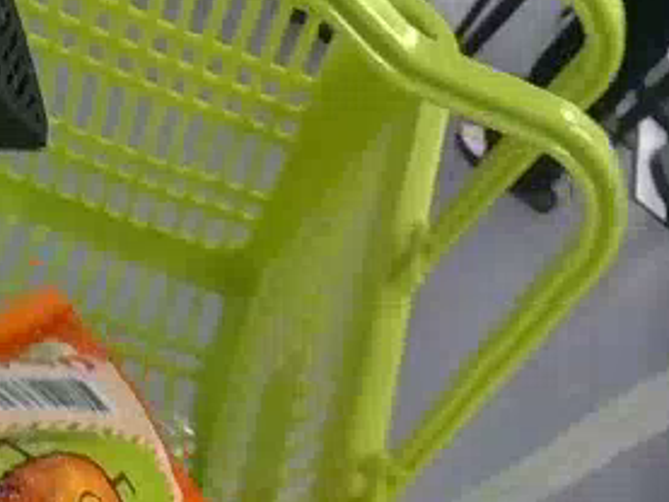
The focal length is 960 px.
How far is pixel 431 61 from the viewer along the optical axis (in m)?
0.178

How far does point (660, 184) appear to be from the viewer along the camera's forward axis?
2397 millimetres

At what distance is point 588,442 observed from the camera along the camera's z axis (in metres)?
0.391

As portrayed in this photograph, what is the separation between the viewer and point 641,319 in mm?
2030
